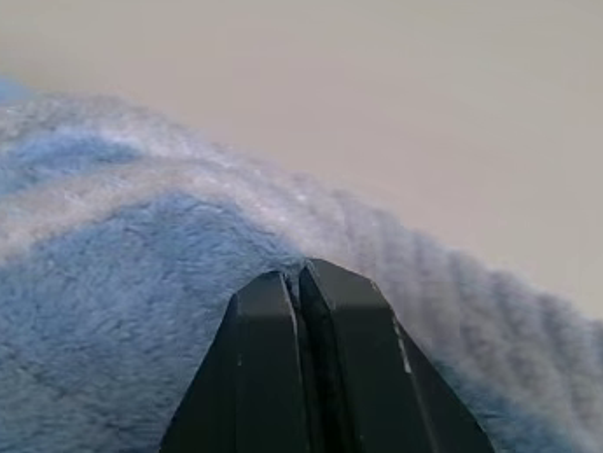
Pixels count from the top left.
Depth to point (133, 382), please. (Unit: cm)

~8.4 cm

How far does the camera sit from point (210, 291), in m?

~0.095 m

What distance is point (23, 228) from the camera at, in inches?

~3.7 in

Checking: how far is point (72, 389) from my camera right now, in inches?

~3.2 in

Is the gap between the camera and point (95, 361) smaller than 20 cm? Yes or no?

Yes

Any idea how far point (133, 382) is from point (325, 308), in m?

~0.026 m

